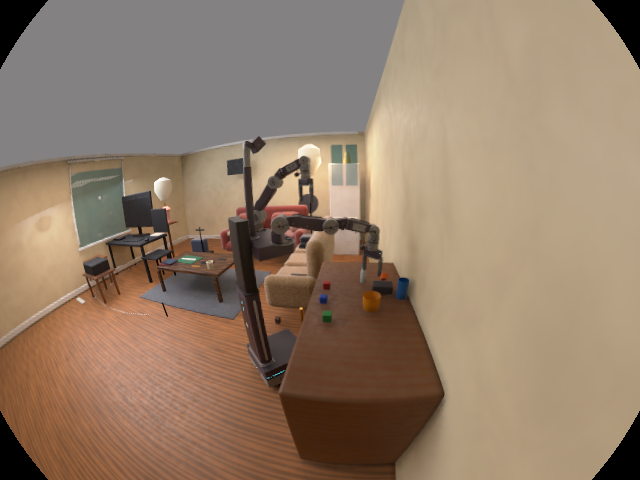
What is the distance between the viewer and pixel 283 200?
5442mm

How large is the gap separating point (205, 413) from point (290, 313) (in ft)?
5.174

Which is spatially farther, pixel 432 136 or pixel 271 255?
pixel 271 255

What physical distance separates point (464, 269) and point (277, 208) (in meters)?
4.102

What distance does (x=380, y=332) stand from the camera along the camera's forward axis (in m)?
0.949

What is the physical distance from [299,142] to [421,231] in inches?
184.42

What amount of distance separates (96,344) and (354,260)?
4496 millimetres

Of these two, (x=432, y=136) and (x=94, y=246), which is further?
(x=94, y=246)

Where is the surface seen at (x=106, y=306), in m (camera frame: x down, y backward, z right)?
(1.076, -2.207, -3.454)

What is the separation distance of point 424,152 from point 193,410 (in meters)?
2.331

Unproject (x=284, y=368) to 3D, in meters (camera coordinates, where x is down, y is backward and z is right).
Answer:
(1.011, -1.501, -0.279)

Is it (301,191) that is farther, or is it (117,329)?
(117,329)

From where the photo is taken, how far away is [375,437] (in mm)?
677

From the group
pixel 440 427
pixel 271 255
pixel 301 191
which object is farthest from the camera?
pixel 301 191

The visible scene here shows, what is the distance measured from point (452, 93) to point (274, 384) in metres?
2.088

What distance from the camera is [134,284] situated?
3055 millimetres

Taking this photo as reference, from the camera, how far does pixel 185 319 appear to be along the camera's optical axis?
7.559ft

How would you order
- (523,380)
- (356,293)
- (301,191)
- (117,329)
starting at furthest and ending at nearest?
(117,329)
(301,191)
(356,293)
(523,380)

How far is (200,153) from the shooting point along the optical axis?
535.7 centimetres

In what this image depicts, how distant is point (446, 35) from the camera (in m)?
0.433

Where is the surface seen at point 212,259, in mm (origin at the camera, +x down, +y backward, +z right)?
(305, -3133, -1684)

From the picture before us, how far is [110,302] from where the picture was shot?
236.1cm

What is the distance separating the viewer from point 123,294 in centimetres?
266.5
